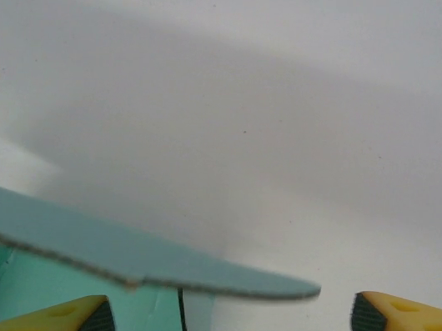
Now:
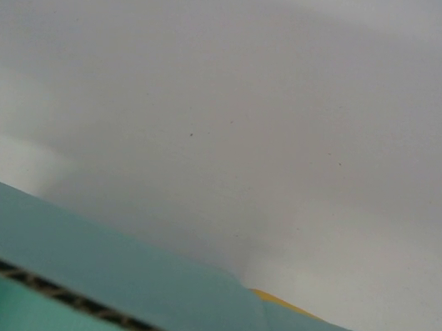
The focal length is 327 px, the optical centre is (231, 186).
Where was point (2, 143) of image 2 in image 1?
[71, 146]
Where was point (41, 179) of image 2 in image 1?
[109, 178]
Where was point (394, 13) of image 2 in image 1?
[419, 29]
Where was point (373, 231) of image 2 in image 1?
[412, 218]
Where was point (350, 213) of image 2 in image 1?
[392, 203]
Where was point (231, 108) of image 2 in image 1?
[280, 112]
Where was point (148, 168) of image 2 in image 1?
[208, 165]
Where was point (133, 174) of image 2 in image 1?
[194, 172]
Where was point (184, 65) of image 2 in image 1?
[236, 75]
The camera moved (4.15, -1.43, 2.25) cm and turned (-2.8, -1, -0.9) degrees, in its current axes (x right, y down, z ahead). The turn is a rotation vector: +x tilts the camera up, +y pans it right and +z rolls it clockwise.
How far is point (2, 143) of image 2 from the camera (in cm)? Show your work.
Match in image 1: (71, 146)
Lens distortion: small
Corrected for the turn = (71, 146) rotated by (2.8, 1, 0.9) degrees = (78, 128)
Disparity in x = 78 - 2 = 76 px
Pixels from centre = 78 - 231 = -153 px
Depth = (focal length · move right - pixels from centre · move ahead) / disparity = (327 · 4.15 - (-153) · 2.25) / 76 = (1357.05 - (-344.25)) / 76 = 1701.3 / 76 = 22.4 cm
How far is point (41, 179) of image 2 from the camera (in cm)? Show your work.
Match in image 1: (109, 178)
Lens distortion: small
Corrected for the turn = (109, 178) rotated by (2.8, 1, 0.9) degrees = (115, 160)
Disparity in x = 115 - 41 = 74 px
Pixels from centre = 115 - 231 = -116 px
Depth = (focal length · move right - pixels from centre · move ahead) / disparity = (327 · 4.15 - (-116) · 2.25) / 74 = (1357.05 - (-261)) / 74 = 1618.05 / 74 = 21.9 cm
